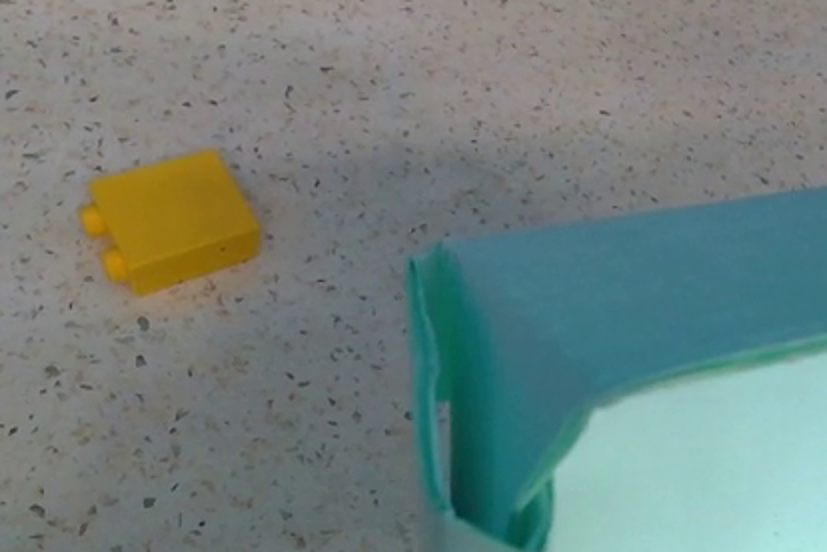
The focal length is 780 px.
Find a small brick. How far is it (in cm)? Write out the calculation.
Pixel: (172, 219)
Endpoints: (104, 241), (244, 195)
Size in the image = √((244 − 104)² + (241 − 195)²) = 147 px
Actual size ≈ 4.1 cm
Depth = focal length × actual size ÷ size in the image = 780 × 4.1 ÷ 147 = 21.8 cm
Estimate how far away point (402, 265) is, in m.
0.251
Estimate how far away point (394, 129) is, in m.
0.277
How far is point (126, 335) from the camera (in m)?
0.216
